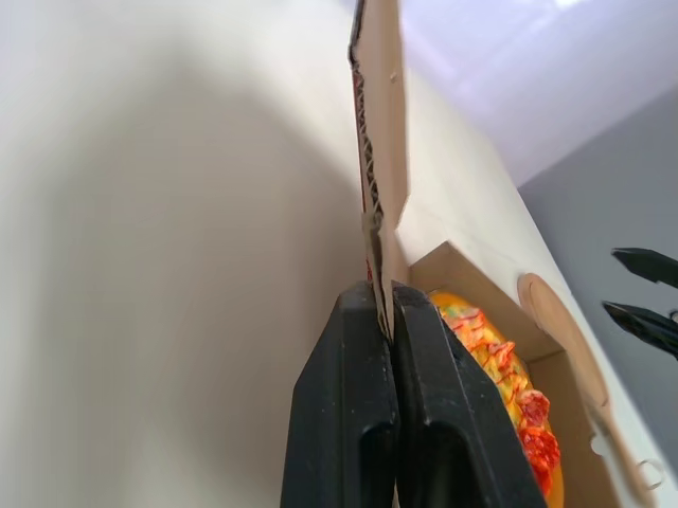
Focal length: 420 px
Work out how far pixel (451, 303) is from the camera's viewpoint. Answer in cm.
30.5 cm.
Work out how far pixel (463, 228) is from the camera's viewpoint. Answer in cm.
47.4 cm.
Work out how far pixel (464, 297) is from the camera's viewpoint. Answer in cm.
32.4 cm.
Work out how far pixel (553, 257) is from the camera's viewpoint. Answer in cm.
82.4 cm.
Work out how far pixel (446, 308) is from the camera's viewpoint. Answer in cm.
29.7 cm.
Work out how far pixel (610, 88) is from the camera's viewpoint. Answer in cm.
85.2 cm.
